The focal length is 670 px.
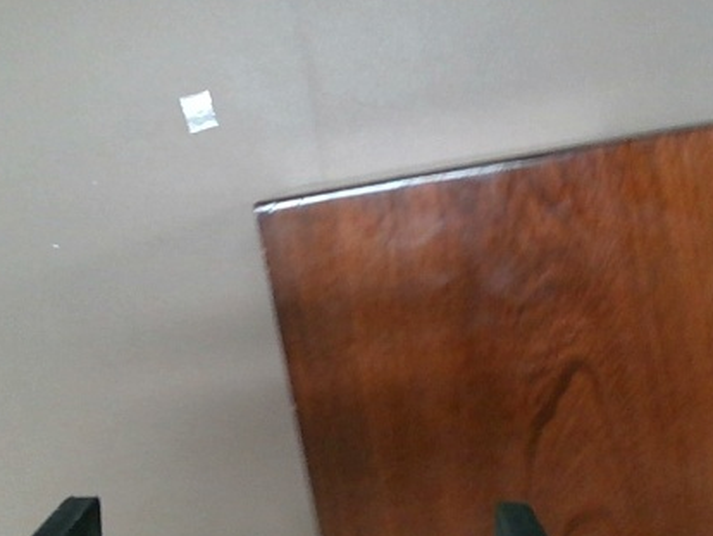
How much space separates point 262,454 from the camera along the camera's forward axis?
0.589m

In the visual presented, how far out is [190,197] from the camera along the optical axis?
1.815 feet

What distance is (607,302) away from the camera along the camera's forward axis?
0.359 meters

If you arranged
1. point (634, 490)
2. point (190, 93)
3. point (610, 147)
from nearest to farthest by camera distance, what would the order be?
point (610, 147)
point (634, 490)
point (190, 93)

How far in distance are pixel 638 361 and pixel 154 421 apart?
0.404 meters

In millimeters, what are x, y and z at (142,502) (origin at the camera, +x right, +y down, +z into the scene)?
(-192, 210, 593)

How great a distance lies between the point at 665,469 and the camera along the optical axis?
1.227 feet

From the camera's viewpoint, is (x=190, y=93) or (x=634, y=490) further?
(x=190, y=93)

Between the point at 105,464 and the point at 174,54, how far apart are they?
0.359 metres

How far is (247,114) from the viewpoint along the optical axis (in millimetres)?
544

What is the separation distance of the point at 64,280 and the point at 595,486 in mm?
439

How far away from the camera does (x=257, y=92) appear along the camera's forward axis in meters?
0.541

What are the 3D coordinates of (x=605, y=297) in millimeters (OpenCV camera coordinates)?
(132, 16, 358)

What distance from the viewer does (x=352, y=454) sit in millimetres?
368

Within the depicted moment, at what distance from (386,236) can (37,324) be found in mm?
368

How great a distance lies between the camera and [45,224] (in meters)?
0.553

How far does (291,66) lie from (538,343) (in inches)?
12.19

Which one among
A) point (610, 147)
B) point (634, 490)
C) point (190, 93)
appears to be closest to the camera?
point (610, 147)

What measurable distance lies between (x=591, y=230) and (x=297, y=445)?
0.343 metres

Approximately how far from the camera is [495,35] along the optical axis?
539 millimetres

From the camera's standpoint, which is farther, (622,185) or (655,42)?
(655,42)

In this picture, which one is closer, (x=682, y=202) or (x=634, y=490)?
(x=682, y=202)

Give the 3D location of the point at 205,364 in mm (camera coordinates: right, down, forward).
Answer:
(-131, 83, 575)
